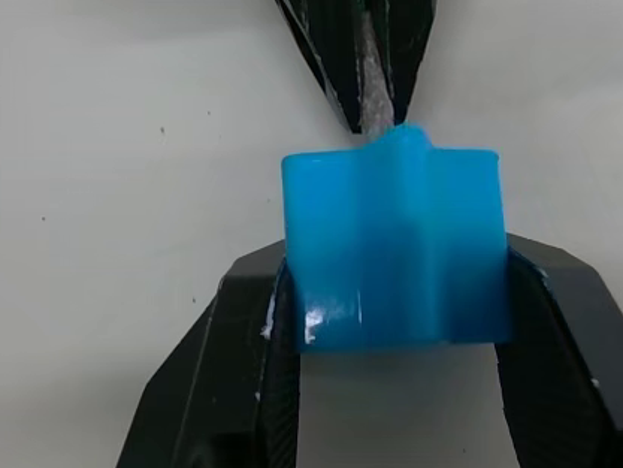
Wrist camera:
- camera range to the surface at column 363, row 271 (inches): 3.2
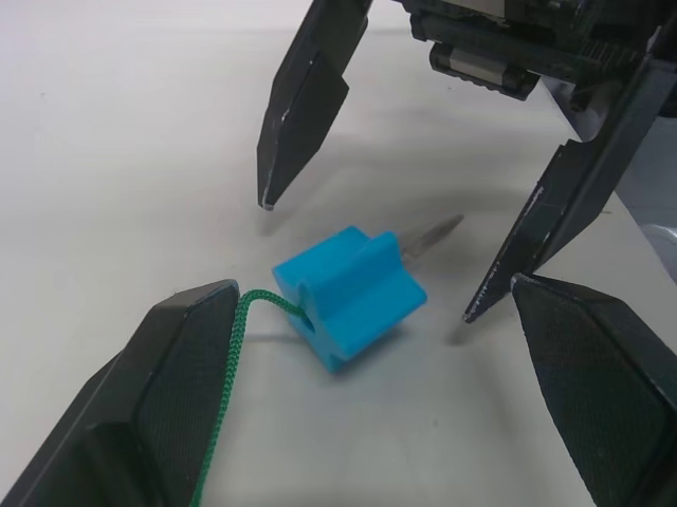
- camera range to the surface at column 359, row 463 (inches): 4.1
